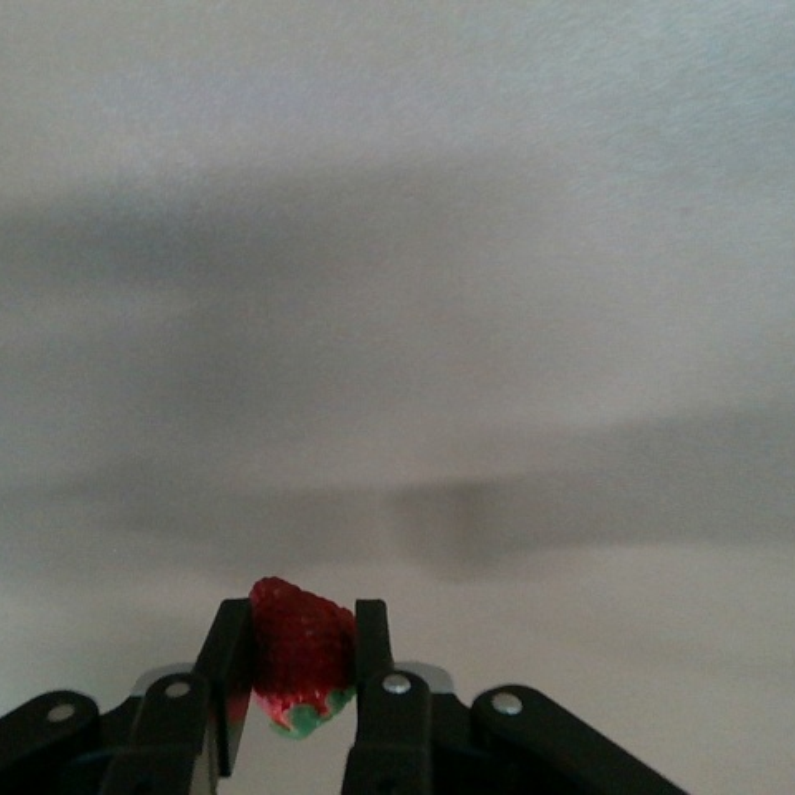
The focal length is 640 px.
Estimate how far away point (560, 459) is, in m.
0.193
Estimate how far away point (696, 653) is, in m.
0.210
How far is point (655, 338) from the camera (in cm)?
17.6
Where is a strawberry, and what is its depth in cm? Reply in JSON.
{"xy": [305, 633], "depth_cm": 14.5}
